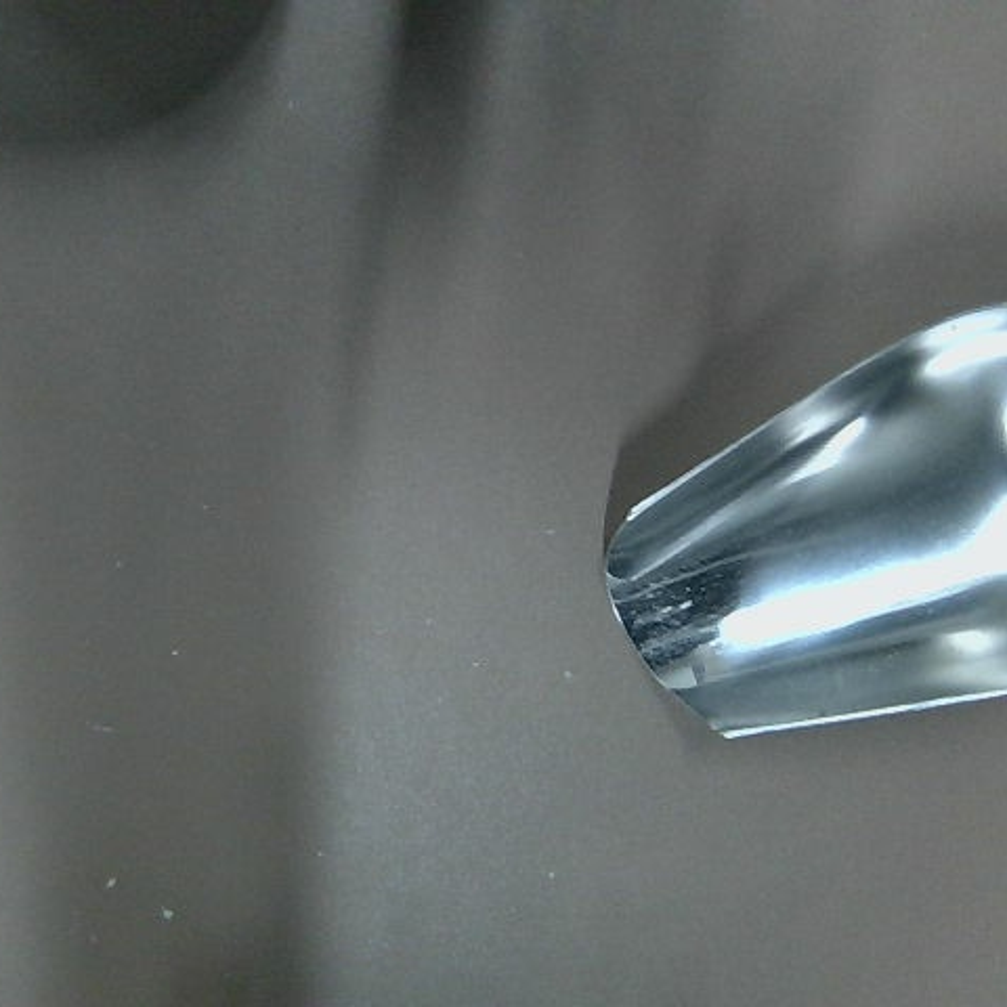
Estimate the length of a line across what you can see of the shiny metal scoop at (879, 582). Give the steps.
Actual size ≈ 9.2 cm
Endpoints: (846, 373), (900, 710)
Size in pixels = sqrt((900 - 846)^2 + (710 - 373)^2) = 341 px
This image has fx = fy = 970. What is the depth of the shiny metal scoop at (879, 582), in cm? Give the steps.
Distance from the camera = focal length * actual size / size in pixels = 970 * 9.2 / 341 = 26.2 cm
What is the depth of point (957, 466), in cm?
24.8
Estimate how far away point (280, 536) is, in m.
0.275
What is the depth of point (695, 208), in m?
0.259
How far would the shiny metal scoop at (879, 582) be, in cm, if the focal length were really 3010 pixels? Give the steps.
Distance from the camera = focal length * actual size / size in pixels = 3010 * 9.2 / 341 = 81.2 cm
